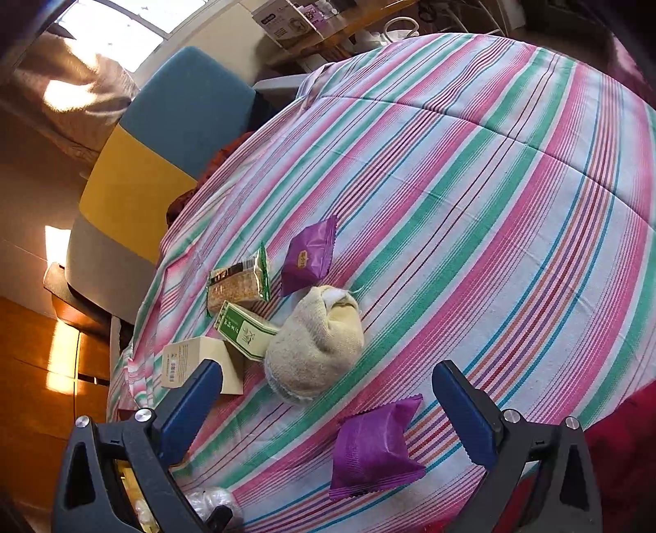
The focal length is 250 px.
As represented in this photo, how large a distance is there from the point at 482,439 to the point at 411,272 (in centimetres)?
12.1

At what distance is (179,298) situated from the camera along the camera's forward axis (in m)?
0.354

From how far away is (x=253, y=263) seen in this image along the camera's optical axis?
23.1cm

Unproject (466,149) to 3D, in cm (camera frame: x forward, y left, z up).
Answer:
(16.4, -11.7, 11.6)

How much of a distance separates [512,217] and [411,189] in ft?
0.277

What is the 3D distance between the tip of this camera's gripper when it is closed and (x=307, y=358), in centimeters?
1.7

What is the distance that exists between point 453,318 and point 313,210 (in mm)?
165

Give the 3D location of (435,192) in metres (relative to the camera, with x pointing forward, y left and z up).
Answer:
(0.171, -0.083, 0.072)

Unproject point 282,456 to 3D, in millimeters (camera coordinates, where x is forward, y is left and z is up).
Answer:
(169, 36, -138)

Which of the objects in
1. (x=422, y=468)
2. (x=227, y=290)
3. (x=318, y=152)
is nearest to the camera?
(x=422, y=468)

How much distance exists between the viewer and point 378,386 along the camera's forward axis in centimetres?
15.0

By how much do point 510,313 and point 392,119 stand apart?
22.5 centimetres

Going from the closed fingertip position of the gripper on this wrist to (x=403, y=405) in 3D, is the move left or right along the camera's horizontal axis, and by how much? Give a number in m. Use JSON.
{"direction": "right", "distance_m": 0.041}

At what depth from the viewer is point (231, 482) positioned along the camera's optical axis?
0.186 metres

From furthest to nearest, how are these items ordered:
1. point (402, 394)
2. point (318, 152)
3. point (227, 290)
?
point (318, 152), point (227, 290), point (402, 394)

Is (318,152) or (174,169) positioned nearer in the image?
(318,152)

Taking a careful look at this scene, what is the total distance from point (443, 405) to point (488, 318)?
0.063 meters

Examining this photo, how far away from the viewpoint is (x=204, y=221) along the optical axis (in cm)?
37.7

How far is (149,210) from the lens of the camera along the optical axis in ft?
2.319

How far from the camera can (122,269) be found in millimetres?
774

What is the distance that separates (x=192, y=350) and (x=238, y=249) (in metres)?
0.141

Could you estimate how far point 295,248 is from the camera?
190 millimetres

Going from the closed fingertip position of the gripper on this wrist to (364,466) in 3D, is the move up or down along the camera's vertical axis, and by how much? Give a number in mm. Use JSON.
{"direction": "down", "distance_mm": 50}

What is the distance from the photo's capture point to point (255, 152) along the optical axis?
0.399 metres

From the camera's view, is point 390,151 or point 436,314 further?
point 390,151

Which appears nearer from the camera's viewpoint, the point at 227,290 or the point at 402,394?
the point at 402,394

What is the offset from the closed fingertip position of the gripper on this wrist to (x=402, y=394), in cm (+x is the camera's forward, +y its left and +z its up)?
(1.1, -4.5, -3.0)
